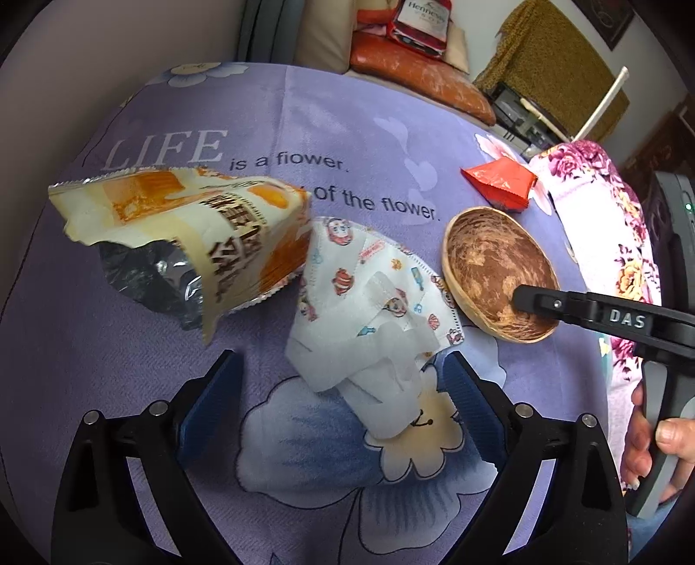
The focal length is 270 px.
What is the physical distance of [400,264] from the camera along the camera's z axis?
0.157 m

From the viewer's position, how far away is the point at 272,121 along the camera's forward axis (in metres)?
0.191

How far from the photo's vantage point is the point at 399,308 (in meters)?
0.137

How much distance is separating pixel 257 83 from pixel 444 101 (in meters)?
0.838

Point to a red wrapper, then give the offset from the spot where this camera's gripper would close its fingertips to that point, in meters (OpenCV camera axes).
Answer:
(499, 183), offset (0.158, -0.134, 0.087)

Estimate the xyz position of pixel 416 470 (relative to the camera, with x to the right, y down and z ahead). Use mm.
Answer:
(39, 95, 107)

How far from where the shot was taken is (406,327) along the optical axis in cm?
13.6

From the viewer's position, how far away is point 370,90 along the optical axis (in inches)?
10.73

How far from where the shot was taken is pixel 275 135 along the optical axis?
0.602 ft

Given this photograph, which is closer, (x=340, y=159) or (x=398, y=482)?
(x=398, y=482)

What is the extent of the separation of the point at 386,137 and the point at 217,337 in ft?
0.729

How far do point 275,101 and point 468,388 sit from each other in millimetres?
268

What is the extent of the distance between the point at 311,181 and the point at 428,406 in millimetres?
156

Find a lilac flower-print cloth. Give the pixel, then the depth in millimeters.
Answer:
(391, 130), 235 millimeters

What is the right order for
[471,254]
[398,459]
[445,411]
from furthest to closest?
1. [471,254]
2. [445,411]
3. [398,459]

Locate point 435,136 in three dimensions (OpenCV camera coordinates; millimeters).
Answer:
(110, -169, 261)

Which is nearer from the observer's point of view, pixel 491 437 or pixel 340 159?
pixel 491 437

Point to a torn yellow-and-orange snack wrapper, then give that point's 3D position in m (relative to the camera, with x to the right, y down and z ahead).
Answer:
(182, 226), at (-0.041, -0.015, 0.059)

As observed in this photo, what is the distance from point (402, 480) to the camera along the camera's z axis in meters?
0.102

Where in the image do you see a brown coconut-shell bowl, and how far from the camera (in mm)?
(499, 270), 186 mm

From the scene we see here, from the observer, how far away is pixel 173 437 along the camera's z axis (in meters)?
0.057
